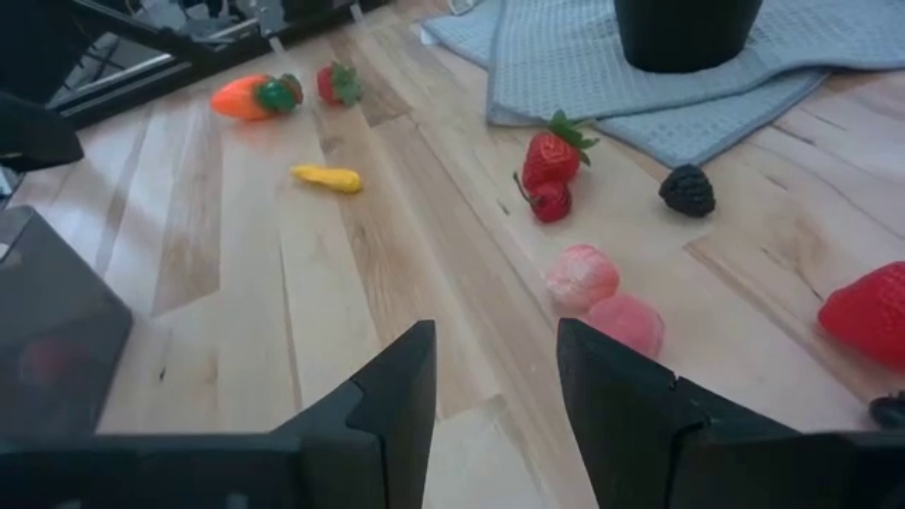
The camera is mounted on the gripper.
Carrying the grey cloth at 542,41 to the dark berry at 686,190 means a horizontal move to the right in the frame.
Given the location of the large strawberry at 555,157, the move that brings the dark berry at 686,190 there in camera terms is 2 inches to the left, 1 inch up and 1 inch forward.
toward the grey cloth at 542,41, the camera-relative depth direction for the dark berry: farther
